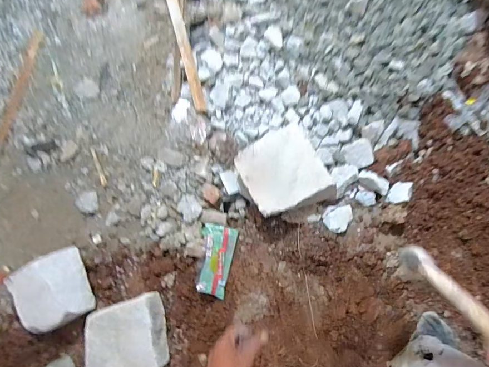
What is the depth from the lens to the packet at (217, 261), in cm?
94.7
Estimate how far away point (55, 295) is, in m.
0.945
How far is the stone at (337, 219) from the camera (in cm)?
88.6
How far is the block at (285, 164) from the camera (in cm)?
87.2
